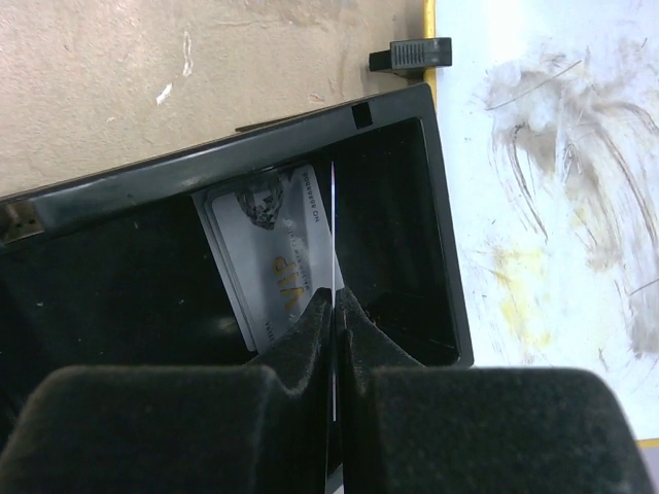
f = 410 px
Tell me the distance between the thin white card located at (335, 206) and the surface at (431, 38). Answer: Around 3.6 in
Is the pale printed card located at (270, 258) more than 10 in from where the picture was taken? Answer yes or no. Answer: No
Quick check: how far is the pale printed card located at (270, 258) from the surface at (285, 191)? Answer: Around 1.3 in
At what distance from the camera does the surface at (431, 38) appear? Answer: Around 7.5 in
Please tell me whether the surface at (8, 148) or the thin white card located at (335, 206) is farther from the camera. Answer: The thin white card located at (335, 206)
